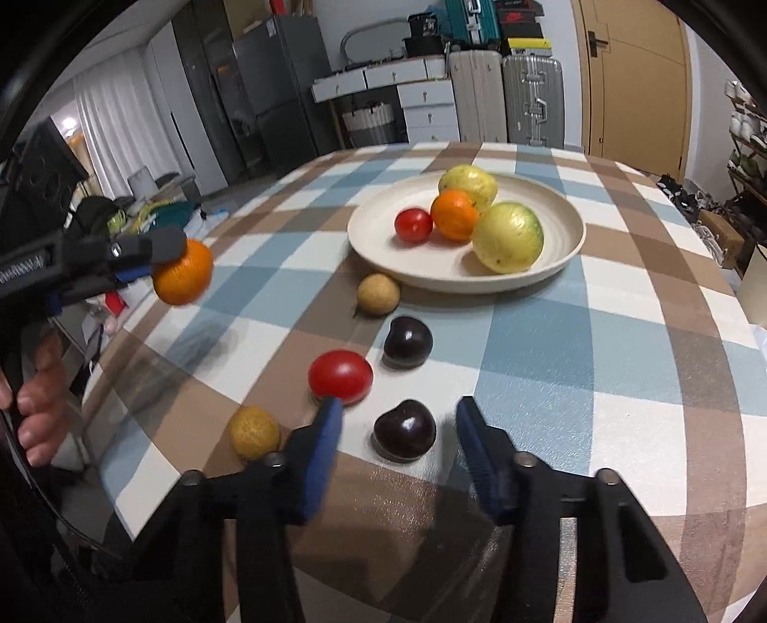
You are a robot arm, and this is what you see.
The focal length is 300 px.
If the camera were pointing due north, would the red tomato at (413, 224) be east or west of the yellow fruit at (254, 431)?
East
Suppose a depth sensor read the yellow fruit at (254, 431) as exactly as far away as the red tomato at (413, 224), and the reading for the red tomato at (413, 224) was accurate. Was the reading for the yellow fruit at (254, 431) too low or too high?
Too high
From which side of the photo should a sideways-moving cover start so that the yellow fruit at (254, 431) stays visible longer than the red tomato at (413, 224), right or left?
Right
